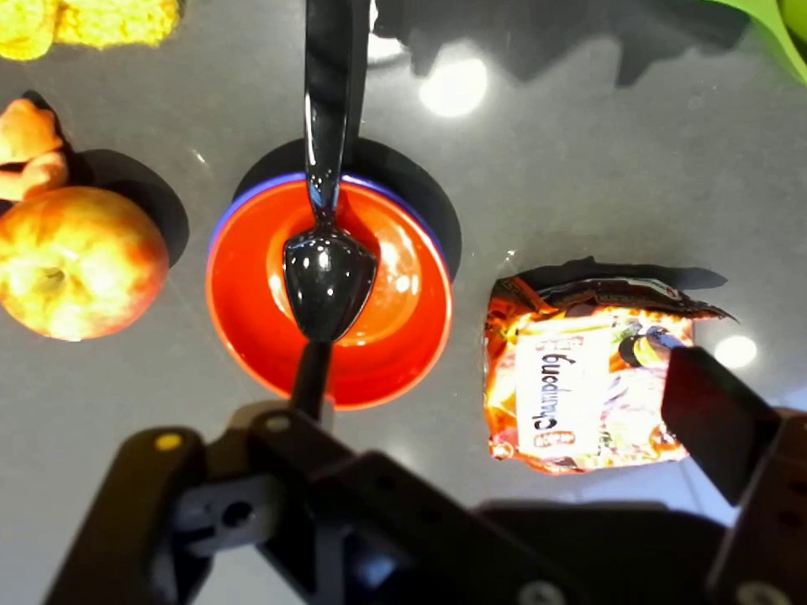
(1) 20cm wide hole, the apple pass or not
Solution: Yes
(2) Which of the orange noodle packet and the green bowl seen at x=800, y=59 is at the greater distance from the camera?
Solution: orange noodle packet
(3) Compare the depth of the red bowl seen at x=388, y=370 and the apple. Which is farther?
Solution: red bowl
